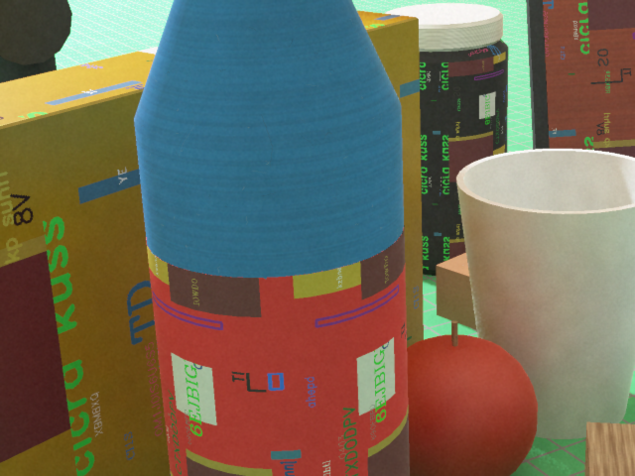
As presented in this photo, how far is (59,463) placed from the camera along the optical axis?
1.333 feet

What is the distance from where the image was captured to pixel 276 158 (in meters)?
0.305

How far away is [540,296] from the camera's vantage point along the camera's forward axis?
0.490 meters

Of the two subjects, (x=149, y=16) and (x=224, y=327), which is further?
(x=149, y=16)

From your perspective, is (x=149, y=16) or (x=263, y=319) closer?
(x=263, y=319)

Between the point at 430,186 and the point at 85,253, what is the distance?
315 mm

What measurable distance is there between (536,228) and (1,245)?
21.4 cm

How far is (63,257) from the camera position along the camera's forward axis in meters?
0.389

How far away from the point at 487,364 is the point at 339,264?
0.530 feet

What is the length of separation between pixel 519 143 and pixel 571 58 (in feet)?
0.576

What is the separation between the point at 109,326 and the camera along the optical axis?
0.410 meters

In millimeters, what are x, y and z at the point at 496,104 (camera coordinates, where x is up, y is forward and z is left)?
(75, 669, -101)

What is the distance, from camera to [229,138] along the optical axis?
30.5 centimetres

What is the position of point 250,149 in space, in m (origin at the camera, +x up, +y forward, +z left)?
(0.023, 0.305, 0.017)

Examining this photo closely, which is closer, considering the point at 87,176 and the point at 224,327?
the point at 224,327

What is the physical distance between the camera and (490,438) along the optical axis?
45.5cm

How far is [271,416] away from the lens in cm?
33.2

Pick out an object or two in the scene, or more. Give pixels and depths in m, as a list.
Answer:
- cup [557,276]: 0.484 m
